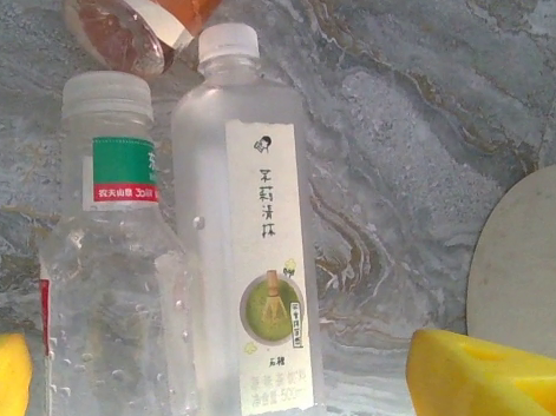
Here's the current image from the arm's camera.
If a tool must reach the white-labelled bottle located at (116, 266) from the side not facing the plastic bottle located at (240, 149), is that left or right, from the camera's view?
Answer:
left
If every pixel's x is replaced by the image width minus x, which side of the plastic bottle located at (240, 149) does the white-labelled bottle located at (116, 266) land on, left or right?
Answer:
right
